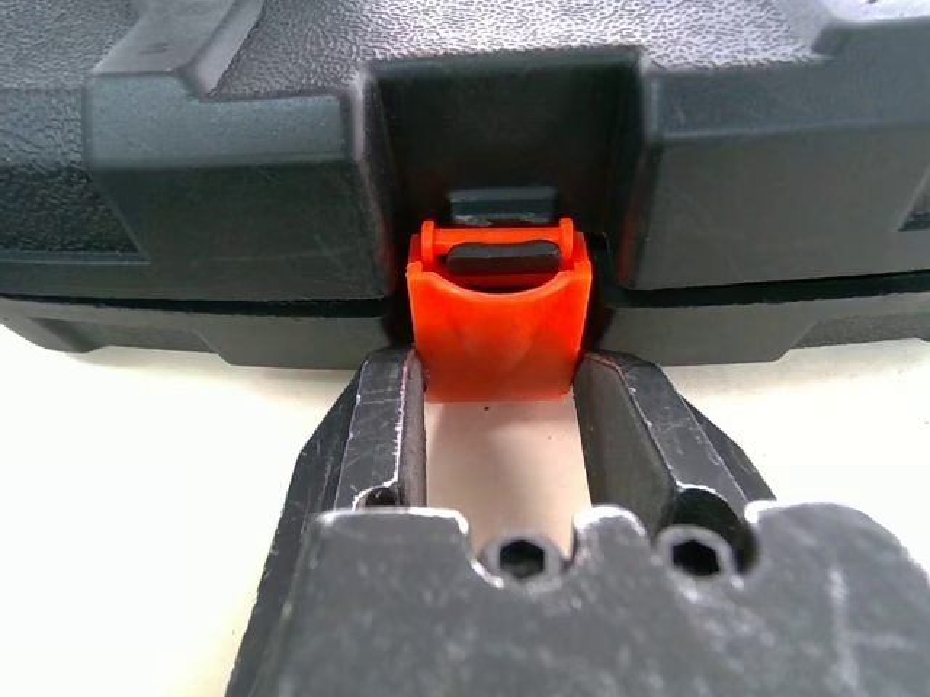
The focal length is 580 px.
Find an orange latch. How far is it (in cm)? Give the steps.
Position in the image: (496, 333)
Opposite edges: (412, 311), (586, 309)
Size in the image = √((586 - 412)² + (311 - 309)²) = 174 px
Actual size ≈ 2.5 cm
Distance from the camera = focal length · actual size / size in the image = 580 · 2.5 / 174 = 8.3 cm
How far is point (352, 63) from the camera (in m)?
0.067
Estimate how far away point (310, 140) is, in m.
0.064
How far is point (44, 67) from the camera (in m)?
0.074
